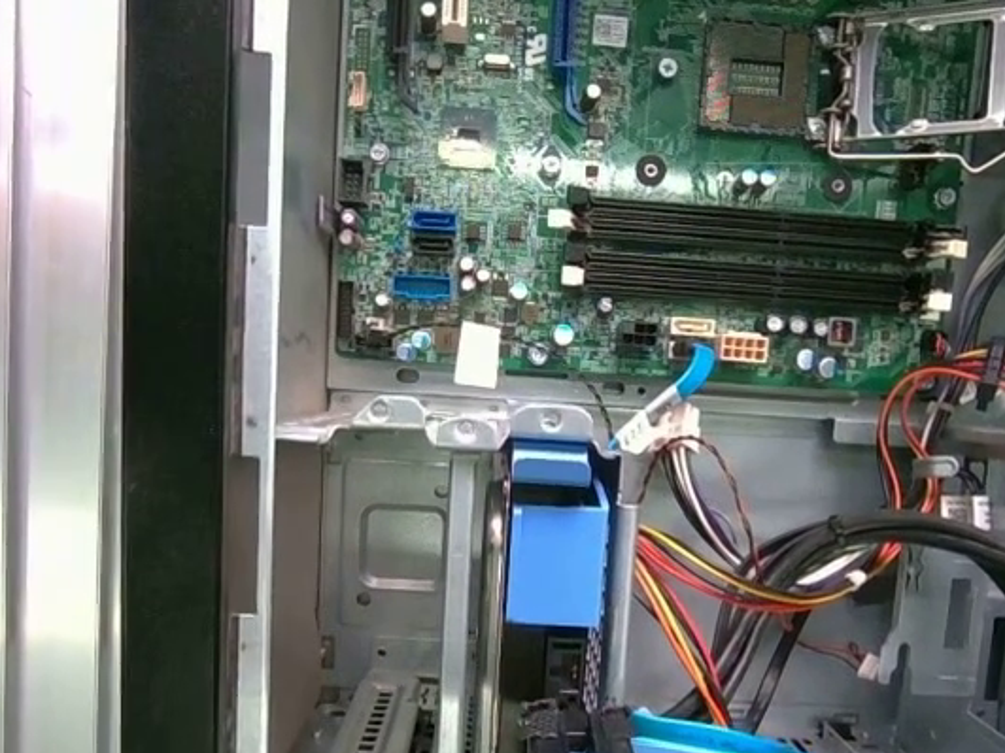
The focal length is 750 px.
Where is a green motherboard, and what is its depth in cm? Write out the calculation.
Pixel: (594, 178)
Edges: (341, 172), (958, 201)
Size in the image = √((958 - 341)² + (201 - 172)²) = 618 px
True size ≈ 24.6 cm
Distance = focal length · true size / size in the image = 750 · 24.6 / 618 = 29.9 cm
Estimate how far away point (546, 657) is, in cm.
17.1
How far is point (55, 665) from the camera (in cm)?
32.4
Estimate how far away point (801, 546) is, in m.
0.272
